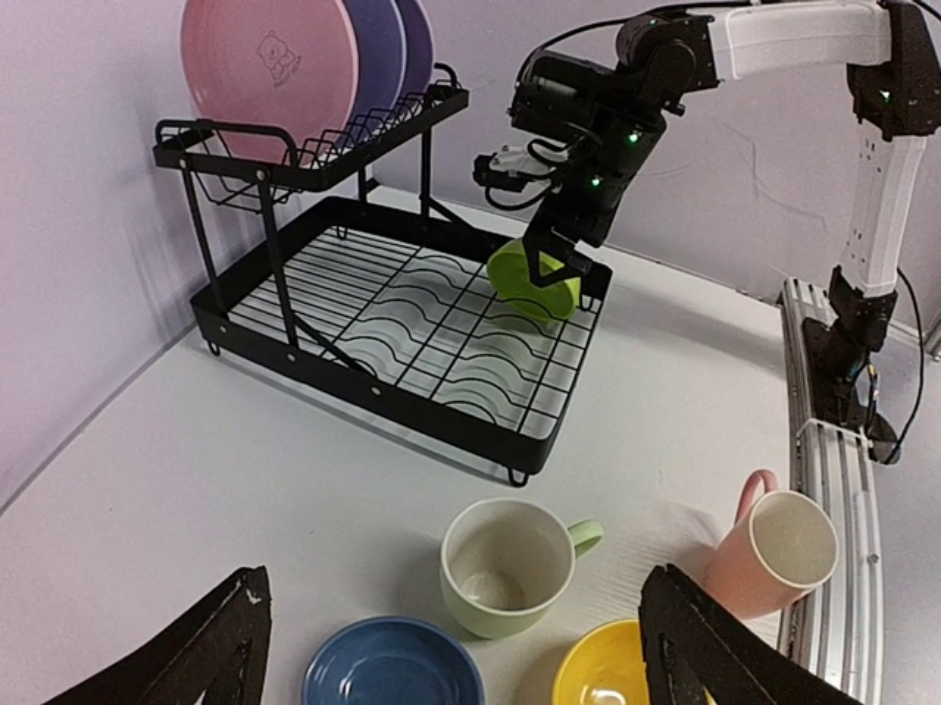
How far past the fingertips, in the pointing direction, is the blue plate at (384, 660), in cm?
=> 11.6 cm
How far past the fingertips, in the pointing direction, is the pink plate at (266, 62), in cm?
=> 35.8 cm
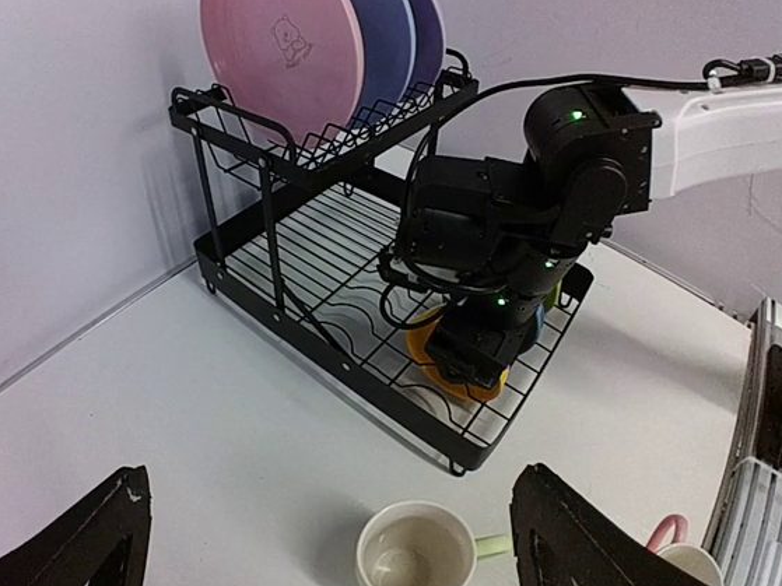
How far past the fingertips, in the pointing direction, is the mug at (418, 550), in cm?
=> 14.5 cm
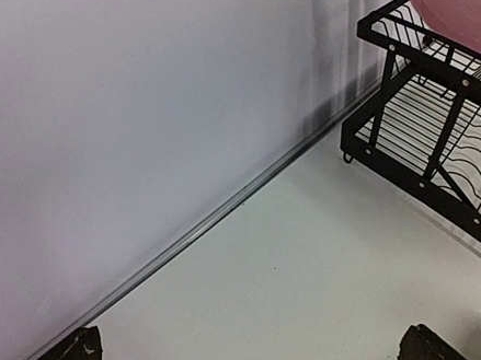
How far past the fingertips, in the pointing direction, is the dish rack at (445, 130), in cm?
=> 32.3 cm
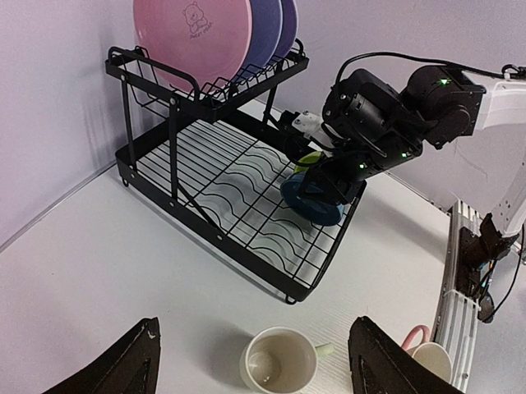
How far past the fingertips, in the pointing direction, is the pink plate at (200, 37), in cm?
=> 30.0 cm
